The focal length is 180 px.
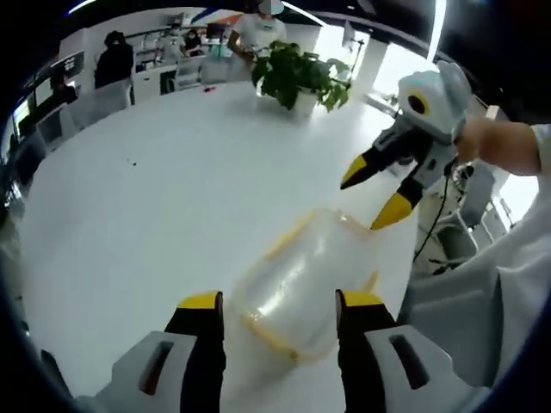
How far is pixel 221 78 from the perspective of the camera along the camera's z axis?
7.110 feet

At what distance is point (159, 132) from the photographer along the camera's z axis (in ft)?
1.382

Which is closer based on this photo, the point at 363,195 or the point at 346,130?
the point at 363,195

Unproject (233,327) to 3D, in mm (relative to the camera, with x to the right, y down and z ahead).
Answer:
(-55, 142, 177)

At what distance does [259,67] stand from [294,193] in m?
0.477

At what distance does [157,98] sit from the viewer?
2.094ft

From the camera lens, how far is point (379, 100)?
2.832 meters

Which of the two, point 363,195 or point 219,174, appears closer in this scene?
point 219,174

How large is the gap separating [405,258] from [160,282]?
41.9cm

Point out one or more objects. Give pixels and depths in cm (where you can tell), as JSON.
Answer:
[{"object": "white table", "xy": [164, 189], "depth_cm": 28.9}, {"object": "potted plant", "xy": [301, 73], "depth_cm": 47.7}, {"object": "clear plastic container", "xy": [297, 280]}]

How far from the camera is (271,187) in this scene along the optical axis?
1.142 ft

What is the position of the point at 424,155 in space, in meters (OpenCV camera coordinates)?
(0.169, -0.061, 0.159)

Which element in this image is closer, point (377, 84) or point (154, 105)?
point (154, 105)

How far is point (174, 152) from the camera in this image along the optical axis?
1.197 ft

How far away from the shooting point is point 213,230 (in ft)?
0.854

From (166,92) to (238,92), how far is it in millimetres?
2096

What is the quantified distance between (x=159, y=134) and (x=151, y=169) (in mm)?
173

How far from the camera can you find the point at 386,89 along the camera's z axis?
3.689 metres
